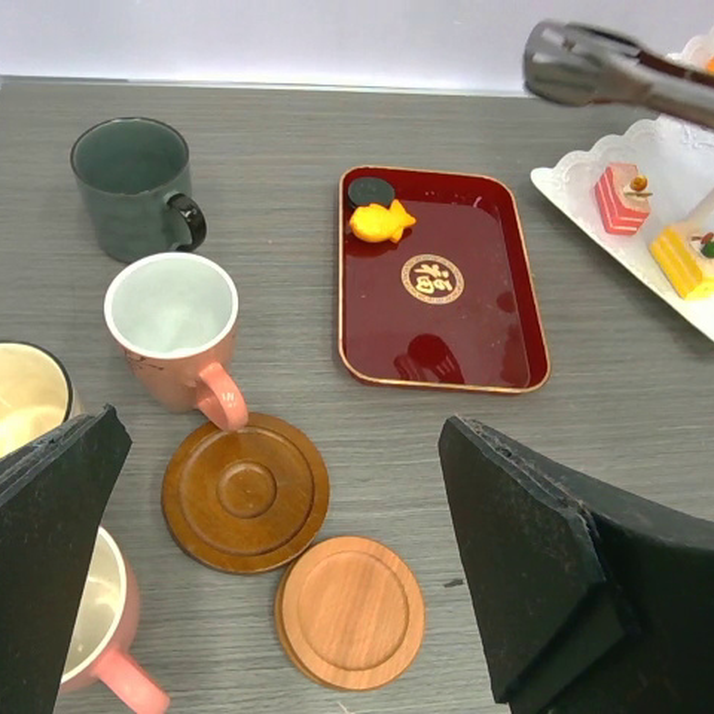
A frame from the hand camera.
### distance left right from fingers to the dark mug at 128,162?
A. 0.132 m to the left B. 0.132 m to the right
A. 0.132 m to the left

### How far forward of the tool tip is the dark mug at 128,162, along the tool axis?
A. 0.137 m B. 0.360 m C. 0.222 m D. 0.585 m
B. 0.360 m

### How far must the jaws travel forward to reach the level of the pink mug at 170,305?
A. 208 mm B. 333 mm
A. 208 mm

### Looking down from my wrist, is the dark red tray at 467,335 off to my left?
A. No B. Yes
A. No

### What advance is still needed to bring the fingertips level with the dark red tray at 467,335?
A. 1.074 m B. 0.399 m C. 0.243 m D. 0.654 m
C. 0.243 m

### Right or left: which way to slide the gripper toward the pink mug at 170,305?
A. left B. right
A. left

